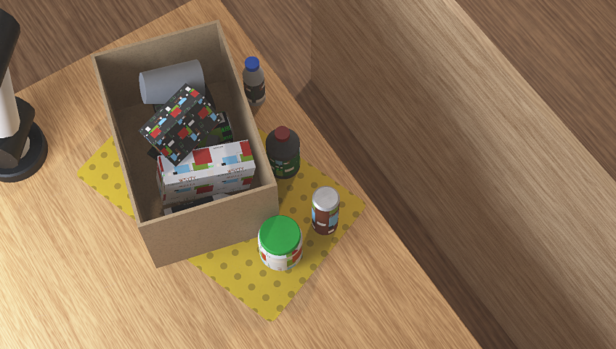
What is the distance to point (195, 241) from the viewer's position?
1765 millimetres

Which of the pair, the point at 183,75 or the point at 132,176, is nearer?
the point at 183,75

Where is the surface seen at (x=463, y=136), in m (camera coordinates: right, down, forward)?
(0.346, -0.085, 2.034)

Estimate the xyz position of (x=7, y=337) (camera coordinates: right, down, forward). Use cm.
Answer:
(-58.0, 31.3, 176.2)

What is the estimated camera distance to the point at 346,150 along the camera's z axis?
2.688 metres

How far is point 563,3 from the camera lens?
9.543 feet

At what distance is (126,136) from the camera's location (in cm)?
194.2

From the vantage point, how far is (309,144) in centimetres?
193.9

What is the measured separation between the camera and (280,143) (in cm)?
179.8

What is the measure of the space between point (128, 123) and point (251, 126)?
358mm

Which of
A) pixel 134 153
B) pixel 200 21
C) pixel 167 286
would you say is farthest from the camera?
pixel 200 21

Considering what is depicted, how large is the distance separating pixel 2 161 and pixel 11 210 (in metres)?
0.112

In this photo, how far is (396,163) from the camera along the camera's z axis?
2513 mm

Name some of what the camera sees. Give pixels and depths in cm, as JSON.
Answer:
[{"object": "jar", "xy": [280, 243], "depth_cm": 174.0}, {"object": "cup", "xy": [170, 81], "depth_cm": 172.5}]

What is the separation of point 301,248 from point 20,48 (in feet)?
4.817

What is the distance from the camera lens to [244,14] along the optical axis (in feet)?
9.483

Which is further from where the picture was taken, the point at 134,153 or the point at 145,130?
the point at 134,153

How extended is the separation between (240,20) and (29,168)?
1164 millimetres
